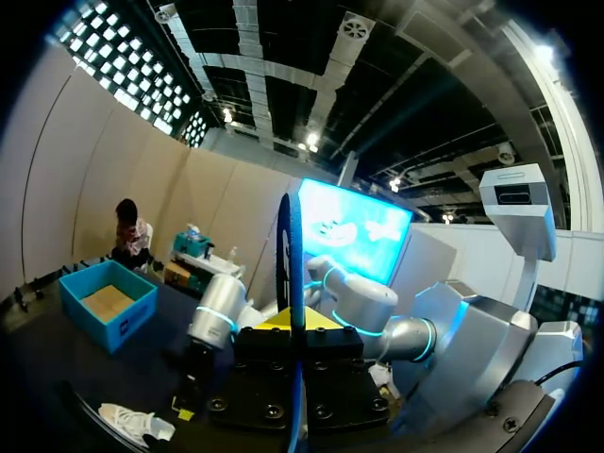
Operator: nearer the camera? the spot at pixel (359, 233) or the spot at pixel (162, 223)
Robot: the spot at pixel (359, 233)
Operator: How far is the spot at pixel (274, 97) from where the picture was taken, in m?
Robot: around 4.72 meters
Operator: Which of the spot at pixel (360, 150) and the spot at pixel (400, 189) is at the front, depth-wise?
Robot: the spot at pixel (360, 150)
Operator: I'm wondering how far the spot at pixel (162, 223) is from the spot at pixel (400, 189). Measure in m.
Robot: around 7.61 meters
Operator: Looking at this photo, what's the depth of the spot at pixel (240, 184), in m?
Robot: around 2.37 meters
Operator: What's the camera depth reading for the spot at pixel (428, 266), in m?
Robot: around 2.18 meters
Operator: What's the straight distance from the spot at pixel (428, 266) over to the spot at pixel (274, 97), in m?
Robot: around 5.51 meters
